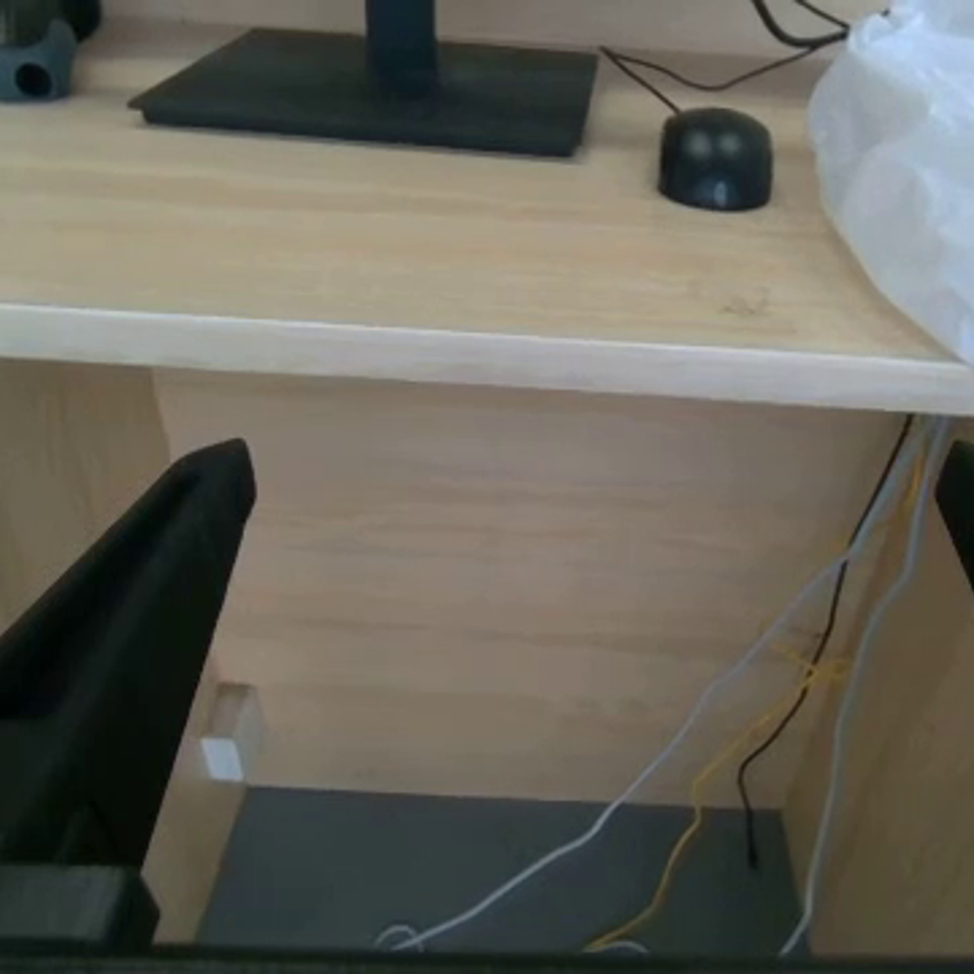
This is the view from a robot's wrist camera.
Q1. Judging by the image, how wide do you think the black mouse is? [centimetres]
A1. The black mouse: about 5.0 cm.

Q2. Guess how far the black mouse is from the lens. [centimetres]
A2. It's 38.7 cm away.

